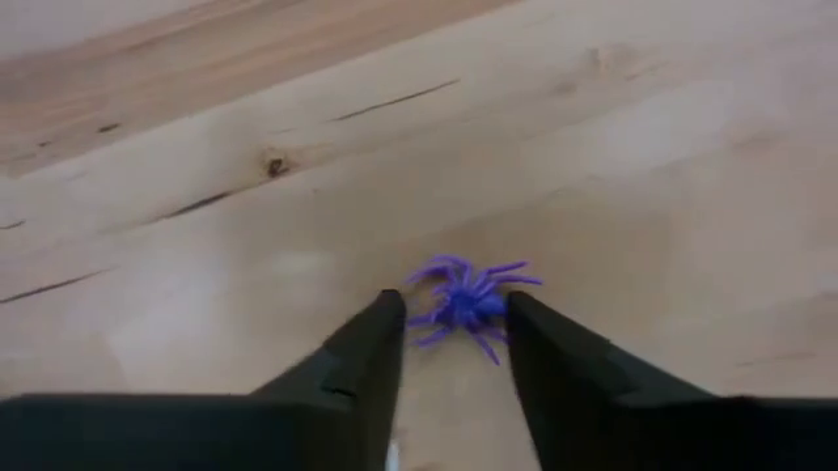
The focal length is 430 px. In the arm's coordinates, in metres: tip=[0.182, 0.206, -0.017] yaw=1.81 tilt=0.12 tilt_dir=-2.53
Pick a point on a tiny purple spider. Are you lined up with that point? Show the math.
Tiny purple spider: at (470, 300)
Going straight down, the gripper lands at: (460, 312)
Gap right in the picture ≈ 0.002 m
Gap up in the picture ≈ 0.006 m
Picture right, in the arm's axes = (cos(yaw), sin(yaw)) = (cos(1.81), sin(1.81)) = (-0.237, 0.972)
Picture up, in the arm's axes = (-sin(yaw), cos(yaw)) = (-0.972, -0.237)
Move = gap right × picture right + gap up × picture up = 0.002 × (-0.237, 0.972) + 0.006 × (-0.972, -0.237) = (-0.006, 0.001) m
Goal = tip + move = (0.182, 0.206) + (-0.006, 0.001) = (0.176, 0.207) m
Length of the move = √((-0.006)² + 0.001²) = 0.006 m
Lined up (within 0.02 m)? 0.006 < 0.02, so yes
